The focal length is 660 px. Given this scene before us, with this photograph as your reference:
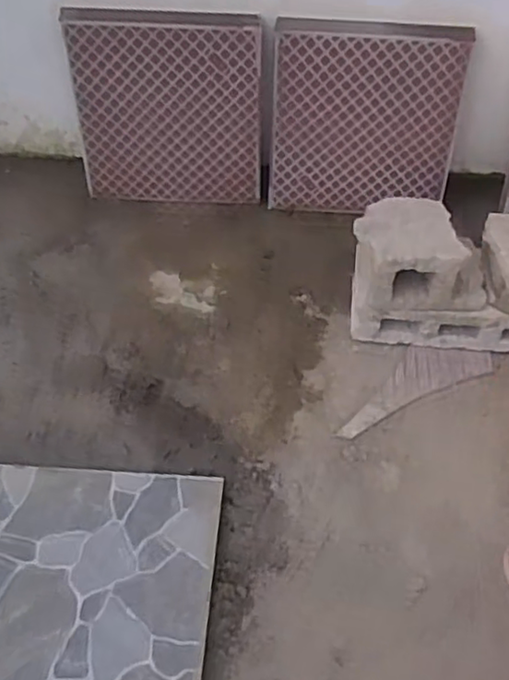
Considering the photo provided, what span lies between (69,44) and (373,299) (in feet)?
2.39

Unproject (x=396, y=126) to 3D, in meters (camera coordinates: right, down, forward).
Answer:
(0.284, -0.425, 1.308)

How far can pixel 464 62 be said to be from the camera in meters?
1.22

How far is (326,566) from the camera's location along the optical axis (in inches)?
39.27

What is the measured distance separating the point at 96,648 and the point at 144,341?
1.714 ft

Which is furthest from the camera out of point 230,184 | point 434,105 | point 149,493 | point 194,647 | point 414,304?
point 230,184

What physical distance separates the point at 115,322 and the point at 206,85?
486 mm

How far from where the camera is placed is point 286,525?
3.390 ft

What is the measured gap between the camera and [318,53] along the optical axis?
122.2cm

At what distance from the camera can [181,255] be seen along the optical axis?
138.8cm

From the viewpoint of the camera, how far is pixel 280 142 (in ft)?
4.41

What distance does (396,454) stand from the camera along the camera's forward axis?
111.9cm

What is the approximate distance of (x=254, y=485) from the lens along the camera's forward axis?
1.07 metres

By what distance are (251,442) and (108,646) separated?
378 millimetres

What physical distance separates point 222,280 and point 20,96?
0.57 metres

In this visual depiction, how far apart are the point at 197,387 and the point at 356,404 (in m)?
0.28

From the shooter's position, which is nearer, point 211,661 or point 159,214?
point 211,661

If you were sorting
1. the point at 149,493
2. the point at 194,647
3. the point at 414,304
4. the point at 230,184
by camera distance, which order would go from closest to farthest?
the point at 194,647 < the point at 149,493 < the point at 414,304 < the point at 230,184

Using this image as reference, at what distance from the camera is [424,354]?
48.40 inches

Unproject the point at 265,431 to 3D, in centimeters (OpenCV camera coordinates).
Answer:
(2.0, 15.7, 114.3)

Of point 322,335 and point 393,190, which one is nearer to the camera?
point 322,335

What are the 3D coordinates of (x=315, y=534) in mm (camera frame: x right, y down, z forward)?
(96, 301, 1025)
